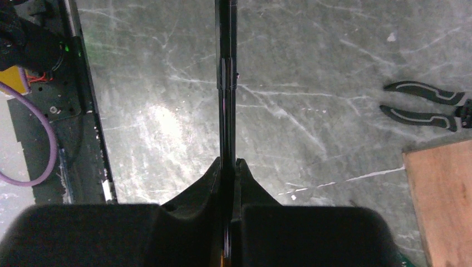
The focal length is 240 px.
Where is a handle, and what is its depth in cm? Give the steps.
Position in the image: (436, 119)
Edge pixels: (382, 112), (456, 124)
Apparent span = sqrt((456 - 382)^2 + (124 - 112)^2) = 75 px
Actual span ≈ 9.6 cm
Distance from the camera = focal length * actual span / apparent span = 240 * 9.6 / 75 = 30.7 cm
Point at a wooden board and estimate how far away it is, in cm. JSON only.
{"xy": [438, 166], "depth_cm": 31.7}
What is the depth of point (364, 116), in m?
0.334
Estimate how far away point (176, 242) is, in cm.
4.4
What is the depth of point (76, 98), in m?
0.350
